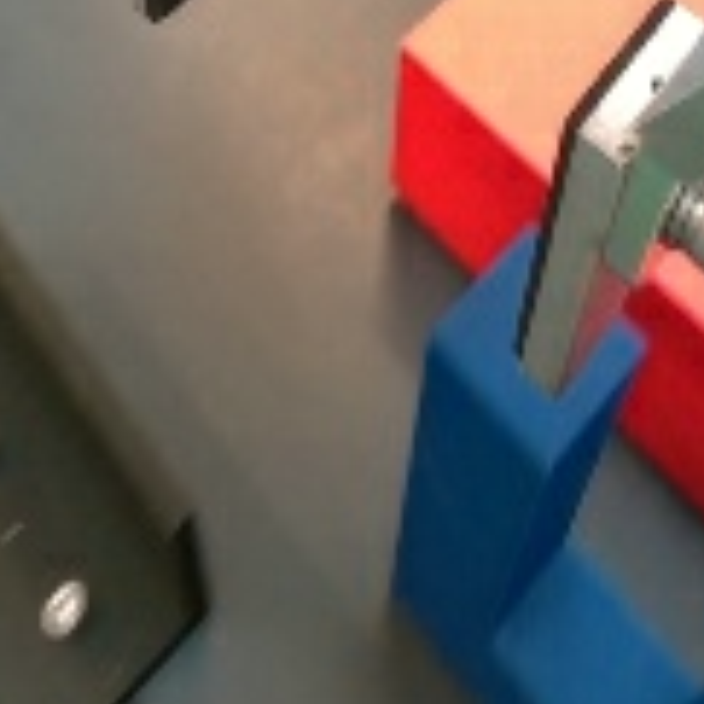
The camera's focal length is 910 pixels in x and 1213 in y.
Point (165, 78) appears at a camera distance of 340mm.
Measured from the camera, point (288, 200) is 317mm away.
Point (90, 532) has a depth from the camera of 257mm.
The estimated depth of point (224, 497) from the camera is 270mm.
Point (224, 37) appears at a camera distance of 350mm.
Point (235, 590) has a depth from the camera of 258mm.
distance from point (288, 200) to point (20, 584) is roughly 132mm
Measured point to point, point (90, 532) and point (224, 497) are 39mm apart.
